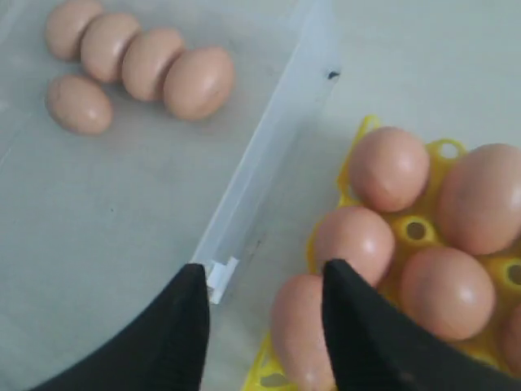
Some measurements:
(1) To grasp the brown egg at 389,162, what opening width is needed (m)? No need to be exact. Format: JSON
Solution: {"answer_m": 0.04}
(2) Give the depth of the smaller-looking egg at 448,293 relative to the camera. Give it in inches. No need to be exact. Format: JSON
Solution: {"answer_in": 7}
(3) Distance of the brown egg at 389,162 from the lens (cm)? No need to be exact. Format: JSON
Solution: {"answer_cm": 20}
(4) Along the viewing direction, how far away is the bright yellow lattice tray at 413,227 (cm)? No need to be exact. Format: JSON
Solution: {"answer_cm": 21}
